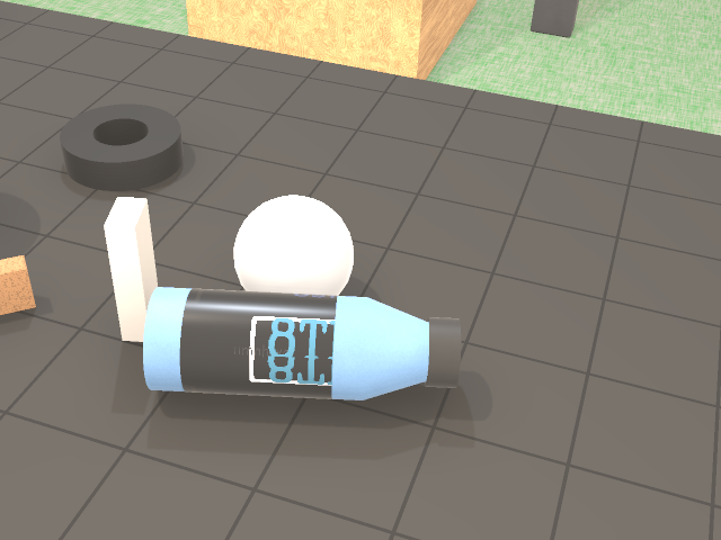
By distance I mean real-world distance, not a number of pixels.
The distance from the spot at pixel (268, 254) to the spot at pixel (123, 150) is 161 mm.
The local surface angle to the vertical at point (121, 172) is 0°.
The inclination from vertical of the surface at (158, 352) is 28°.
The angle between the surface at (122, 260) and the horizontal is 90°.
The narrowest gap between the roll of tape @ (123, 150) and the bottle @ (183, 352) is 134 mm.
